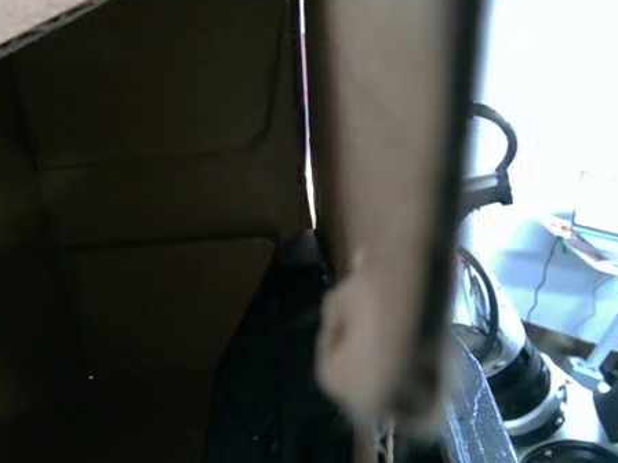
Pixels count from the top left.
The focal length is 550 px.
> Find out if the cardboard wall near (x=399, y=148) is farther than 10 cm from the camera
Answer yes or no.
no
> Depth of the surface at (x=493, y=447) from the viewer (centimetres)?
6
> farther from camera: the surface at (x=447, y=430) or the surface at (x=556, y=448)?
surface at (x=556, y=448)
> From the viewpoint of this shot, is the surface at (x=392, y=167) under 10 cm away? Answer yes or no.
yes
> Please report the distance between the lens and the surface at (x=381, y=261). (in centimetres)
7
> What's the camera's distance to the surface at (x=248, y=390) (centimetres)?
7
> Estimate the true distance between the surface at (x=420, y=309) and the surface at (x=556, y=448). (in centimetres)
34
